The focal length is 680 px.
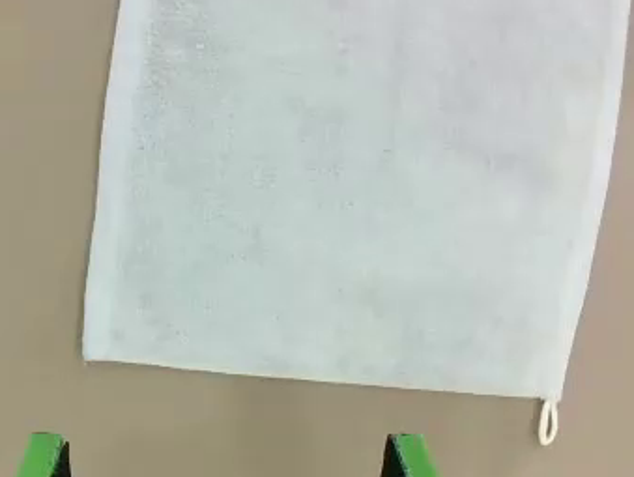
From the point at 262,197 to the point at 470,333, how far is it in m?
0.17

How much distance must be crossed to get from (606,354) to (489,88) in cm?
22.1

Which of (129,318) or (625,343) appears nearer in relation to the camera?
(129,318)

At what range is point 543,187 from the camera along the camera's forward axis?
443 millimetres

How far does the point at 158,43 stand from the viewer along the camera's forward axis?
0.37m

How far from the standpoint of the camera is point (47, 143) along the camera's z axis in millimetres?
362

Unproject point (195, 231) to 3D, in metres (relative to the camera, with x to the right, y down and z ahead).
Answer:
(-0.070, -0.005, 0.391)

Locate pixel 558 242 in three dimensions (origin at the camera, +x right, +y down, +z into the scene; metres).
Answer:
(0.168, 0.001, 0.453)

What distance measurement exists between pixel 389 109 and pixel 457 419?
0.22 m

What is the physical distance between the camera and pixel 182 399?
40.6 centimetres

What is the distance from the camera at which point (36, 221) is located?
1.204 ft

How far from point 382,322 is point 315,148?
118 mm

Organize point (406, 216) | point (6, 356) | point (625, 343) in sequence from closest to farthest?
point (6, 356), point (406, 216), point (625, 343)

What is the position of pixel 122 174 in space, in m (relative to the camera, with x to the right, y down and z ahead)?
(-0.110, -0.037, 0.375)

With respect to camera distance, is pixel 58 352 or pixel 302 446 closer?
pixel 58 352

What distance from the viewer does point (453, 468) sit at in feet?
1.53

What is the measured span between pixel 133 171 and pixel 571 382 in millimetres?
346

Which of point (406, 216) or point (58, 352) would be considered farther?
point (406, 216)

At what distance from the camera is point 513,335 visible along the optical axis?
45.7 cm

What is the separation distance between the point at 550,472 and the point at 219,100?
0.37 metres

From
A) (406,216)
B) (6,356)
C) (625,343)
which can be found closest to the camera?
(6,356)

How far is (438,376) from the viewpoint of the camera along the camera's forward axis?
44.8 cm

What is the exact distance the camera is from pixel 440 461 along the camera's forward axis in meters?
0.46
